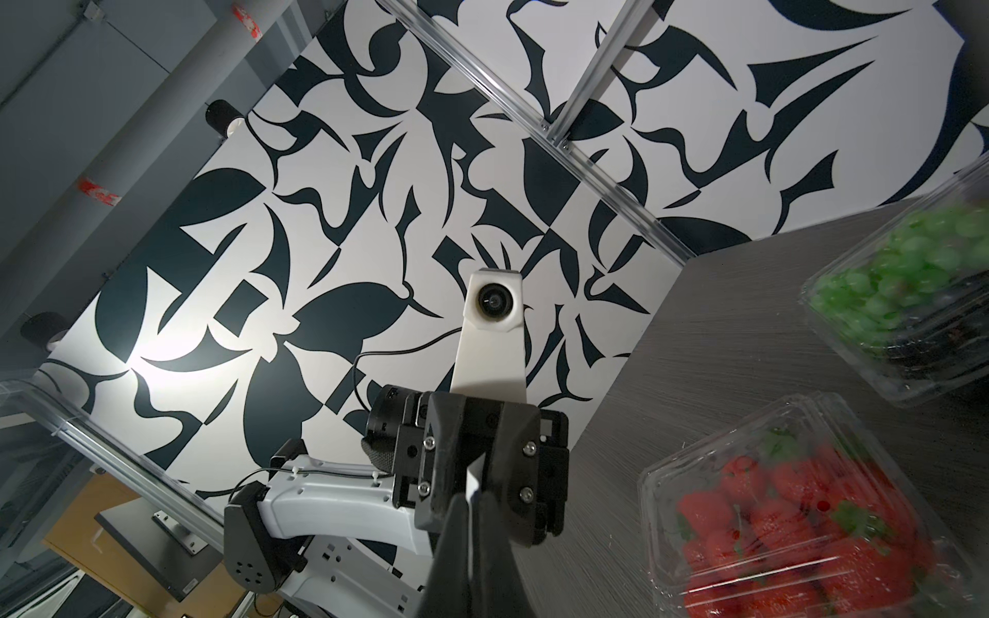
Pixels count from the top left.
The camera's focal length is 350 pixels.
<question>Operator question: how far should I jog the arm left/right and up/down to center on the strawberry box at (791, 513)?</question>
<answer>It needs 24.8 centimeters right and 16.6 centimeters down.</answer>
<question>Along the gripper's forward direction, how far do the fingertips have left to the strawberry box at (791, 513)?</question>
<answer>The strawberry box at (791, 513) is 11.7 centimeters ahead.</answer>
